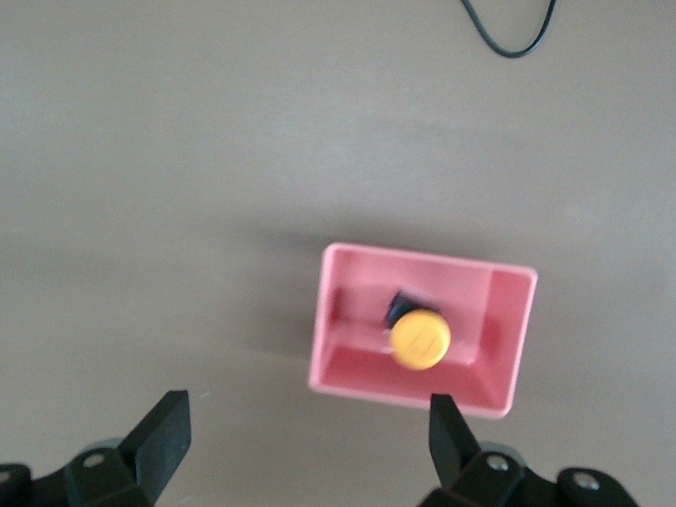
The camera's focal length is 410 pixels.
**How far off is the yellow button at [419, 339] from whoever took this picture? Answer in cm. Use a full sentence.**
Looking through the camera, the yellow button at [419, 339] is about 27.1 cm away.

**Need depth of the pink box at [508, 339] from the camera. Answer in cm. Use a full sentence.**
The distance between the lens and the pink box at [508, 339] is 29.9 cm.

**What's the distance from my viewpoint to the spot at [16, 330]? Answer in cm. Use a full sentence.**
In this image, the depth of the spot at [16, 330] is roughly 38.8 cm.

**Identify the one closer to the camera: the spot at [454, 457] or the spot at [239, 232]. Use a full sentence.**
Of the spot at [239, 232] and the spot at [454, 457], the one nearer the lens is the spot at [454, 457].

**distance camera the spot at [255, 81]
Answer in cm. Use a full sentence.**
The spot at [255, 81] appears at a camera distance of 33.7 cm.

